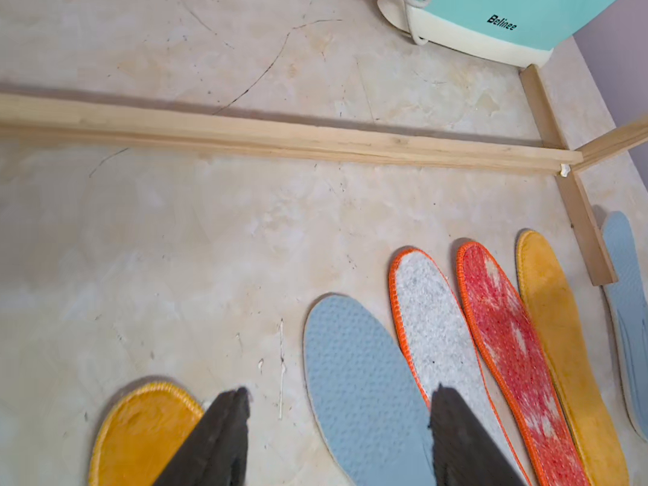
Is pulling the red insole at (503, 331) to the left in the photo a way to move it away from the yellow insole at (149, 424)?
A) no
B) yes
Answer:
A) no
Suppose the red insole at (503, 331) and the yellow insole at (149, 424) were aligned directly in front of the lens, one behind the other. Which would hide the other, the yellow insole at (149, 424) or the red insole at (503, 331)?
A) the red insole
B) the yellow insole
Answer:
B) the yellow insole
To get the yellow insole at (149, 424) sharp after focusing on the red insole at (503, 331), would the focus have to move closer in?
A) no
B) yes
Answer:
B) yes
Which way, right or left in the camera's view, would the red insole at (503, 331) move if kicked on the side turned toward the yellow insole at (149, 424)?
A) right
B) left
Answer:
A) right
